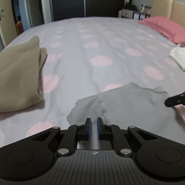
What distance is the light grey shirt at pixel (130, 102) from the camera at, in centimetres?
Somewhere near 19.6 centimetres.
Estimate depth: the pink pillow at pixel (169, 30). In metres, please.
The depth is 0.700 metres.
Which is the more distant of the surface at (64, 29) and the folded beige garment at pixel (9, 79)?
Farther: the surface at (64, 29)
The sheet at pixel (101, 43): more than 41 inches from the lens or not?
no
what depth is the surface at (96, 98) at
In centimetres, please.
The depth is 19.9 centimetres.
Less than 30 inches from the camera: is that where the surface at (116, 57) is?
yes
